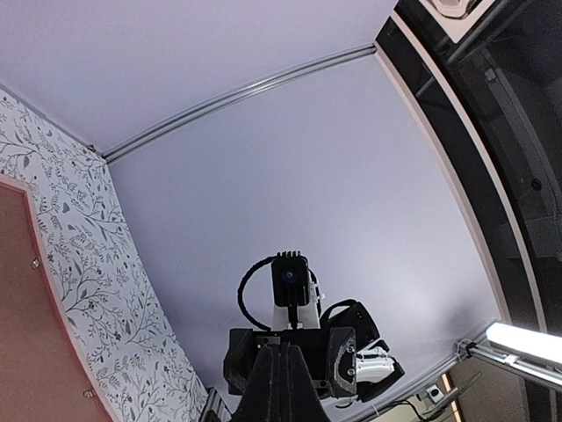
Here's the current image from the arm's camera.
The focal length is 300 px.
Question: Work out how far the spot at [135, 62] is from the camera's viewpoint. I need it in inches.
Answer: 20.6

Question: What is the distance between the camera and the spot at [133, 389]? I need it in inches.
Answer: 15.4

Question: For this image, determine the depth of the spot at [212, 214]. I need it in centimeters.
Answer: 79.1

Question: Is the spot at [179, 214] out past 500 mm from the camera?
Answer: Yes.

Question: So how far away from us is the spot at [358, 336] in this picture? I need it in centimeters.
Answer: 32.9

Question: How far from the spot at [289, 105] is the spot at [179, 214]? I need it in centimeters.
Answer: 45.0

